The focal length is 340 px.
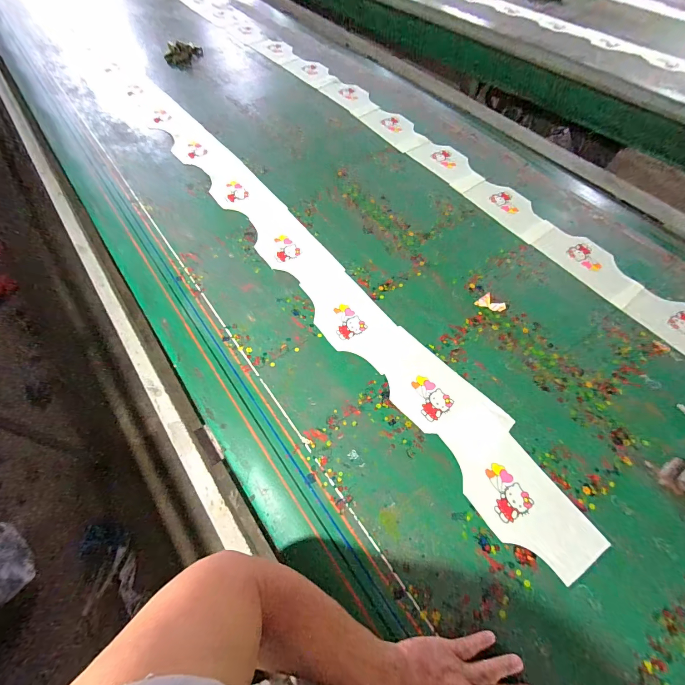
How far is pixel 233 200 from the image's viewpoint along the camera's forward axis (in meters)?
0.908

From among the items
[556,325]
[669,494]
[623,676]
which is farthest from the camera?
[556,325]

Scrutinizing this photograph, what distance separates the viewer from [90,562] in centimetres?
120.7

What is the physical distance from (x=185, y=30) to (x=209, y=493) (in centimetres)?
187.6

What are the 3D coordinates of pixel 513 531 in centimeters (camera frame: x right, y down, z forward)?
(27.4, 30.1, 53.8)

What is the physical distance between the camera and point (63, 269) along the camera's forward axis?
86.80 inches

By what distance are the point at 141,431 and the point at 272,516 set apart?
121.6 centimetres

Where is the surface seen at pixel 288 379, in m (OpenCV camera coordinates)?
(-0.106, 0.072, 0.659)

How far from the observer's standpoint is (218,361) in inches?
26.21

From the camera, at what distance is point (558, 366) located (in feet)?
2.252

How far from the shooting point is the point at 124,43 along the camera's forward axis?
1389 millimetres

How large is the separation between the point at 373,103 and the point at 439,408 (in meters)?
1.074

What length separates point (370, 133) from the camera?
3.486 feet

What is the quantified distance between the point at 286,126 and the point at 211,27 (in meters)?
0.821

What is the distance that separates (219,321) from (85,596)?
1.220 meters

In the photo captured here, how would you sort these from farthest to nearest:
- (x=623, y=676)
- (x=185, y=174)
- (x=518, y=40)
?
(x=518, y=40) → (x=185, y=174) → (x=623, y=676)

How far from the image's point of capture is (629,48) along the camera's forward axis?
128.4cm

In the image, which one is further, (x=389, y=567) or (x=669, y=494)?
(x=669, y=494)

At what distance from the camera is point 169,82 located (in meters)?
1.231

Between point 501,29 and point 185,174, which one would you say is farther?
point 501,29

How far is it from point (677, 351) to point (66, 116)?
1.827 metres

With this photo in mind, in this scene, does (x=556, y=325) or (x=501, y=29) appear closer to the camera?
(x=556, y=325)

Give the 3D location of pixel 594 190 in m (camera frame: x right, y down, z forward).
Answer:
(0.689, -0.415, 0.921)
